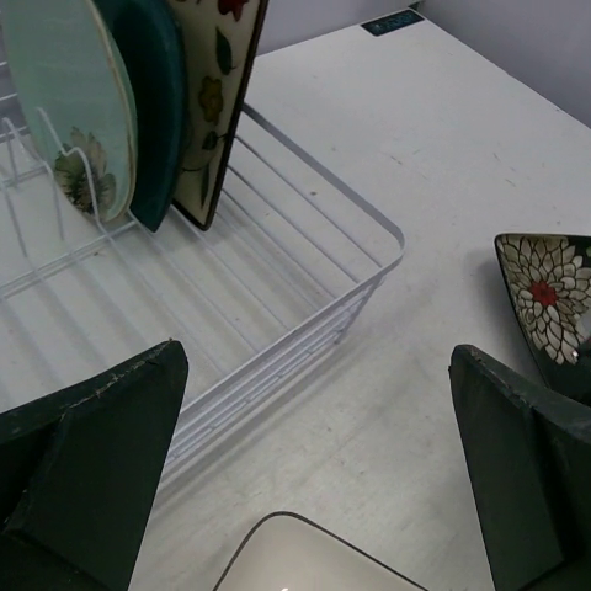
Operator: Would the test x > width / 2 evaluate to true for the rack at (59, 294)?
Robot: no
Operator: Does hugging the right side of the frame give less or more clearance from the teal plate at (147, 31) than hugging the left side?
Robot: more
